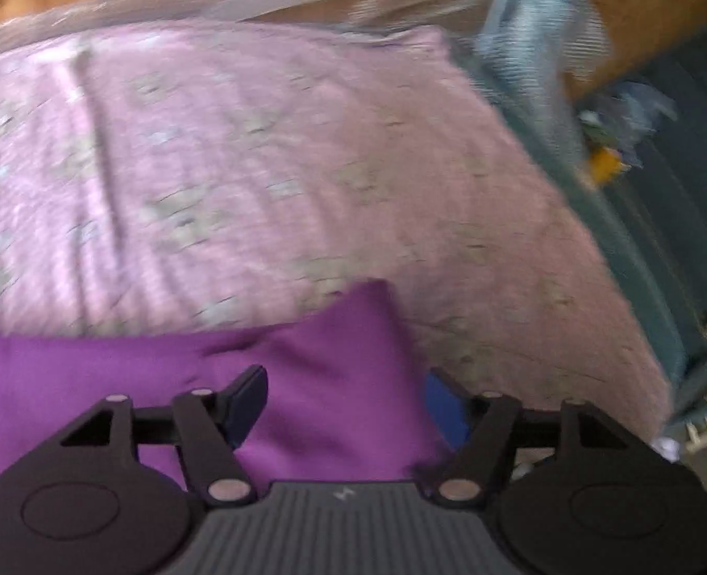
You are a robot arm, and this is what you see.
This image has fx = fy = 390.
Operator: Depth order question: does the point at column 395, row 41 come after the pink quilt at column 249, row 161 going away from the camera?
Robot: yes
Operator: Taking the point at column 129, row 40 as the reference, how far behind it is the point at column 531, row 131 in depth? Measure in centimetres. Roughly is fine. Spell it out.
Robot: twenty-three centimetres
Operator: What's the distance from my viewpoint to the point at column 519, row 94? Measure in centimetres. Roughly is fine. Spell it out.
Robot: sixty centimetres
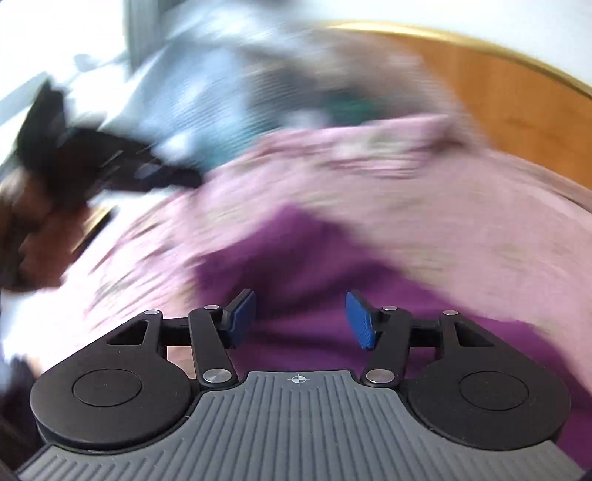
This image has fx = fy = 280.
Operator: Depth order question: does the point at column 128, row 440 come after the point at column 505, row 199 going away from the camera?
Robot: no
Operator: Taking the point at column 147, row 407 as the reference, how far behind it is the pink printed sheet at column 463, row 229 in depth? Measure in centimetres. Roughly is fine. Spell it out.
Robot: twenty-one centimetres
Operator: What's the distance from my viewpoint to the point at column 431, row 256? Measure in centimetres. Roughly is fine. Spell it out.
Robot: twenty-four centimetres
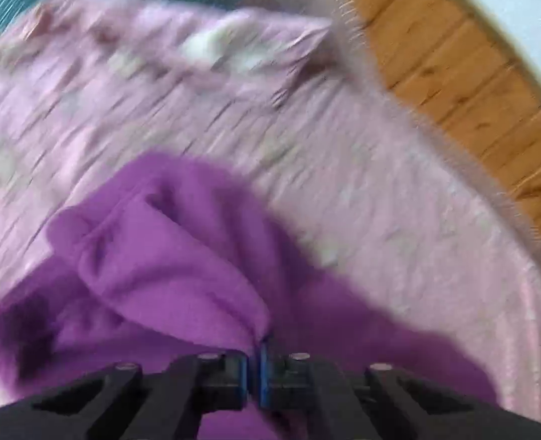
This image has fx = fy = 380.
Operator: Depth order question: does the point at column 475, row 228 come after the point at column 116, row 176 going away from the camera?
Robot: yes
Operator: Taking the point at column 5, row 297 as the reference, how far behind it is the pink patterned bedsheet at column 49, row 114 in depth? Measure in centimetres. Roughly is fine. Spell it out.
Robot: seven centimetres
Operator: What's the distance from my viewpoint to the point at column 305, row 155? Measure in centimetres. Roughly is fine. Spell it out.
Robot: thirty-six centimetres
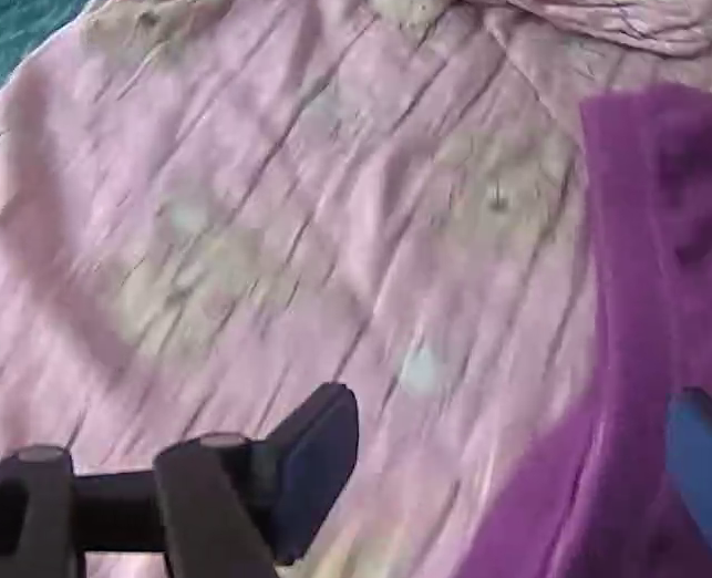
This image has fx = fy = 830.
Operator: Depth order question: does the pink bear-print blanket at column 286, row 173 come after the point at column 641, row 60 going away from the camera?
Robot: no
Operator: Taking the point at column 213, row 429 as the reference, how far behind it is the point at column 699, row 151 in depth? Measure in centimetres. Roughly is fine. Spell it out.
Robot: seven centimetres
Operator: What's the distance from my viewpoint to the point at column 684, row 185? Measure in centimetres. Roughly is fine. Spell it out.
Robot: thirty-three centimetres
